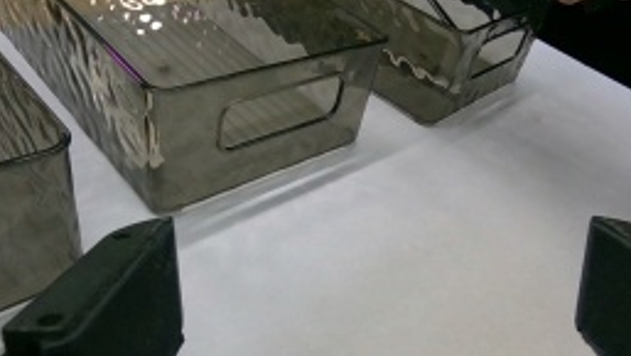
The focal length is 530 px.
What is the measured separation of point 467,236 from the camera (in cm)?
31.3

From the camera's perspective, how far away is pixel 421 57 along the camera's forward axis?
37.9 cm

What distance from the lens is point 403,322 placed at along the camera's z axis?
256 mm

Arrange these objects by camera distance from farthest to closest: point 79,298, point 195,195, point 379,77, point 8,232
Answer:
point 379,77
point 195,195
point 8,232
point 79,298

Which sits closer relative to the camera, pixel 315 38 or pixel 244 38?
pixel 315 38

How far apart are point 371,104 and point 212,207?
170 mm

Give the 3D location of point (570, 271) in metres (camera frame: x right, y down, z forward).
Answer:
(0.151, 0.055, 0.305)

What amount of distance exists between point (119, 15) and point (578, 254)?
38.3 centimetres

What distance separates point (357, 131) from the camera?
355 millimetres

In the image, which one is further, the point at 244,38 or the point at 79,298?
the point at 244,38

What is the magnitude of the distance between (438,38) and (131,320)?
1.075 ft

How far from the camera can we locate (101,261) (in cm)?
8.3

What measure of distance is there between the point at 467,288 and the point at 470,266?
17 mm

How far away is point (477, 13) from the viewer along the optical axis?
0.494m

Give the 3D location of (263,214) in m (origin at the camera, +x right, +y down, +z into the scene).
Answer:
(-0.028, 0.021, 0.297)

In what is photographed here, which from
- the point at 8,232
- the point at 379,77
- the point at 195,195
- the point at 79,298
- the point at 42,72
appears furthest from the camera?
the point at 379,77

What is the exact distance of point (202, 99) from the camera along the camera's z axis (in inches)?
9.77

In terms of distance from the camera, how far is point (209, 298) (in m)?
0.248

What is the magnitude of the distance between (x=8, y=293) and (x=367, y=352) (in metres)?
0.153

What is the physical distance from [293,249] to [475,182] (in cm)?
14.6

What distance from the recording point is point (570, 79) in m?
0.515

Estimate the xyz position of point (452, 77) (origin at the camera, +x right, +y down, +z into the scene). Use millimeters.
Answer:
(97, -70, 375)

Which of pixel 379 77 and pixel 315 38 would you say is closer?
pixel 315 38
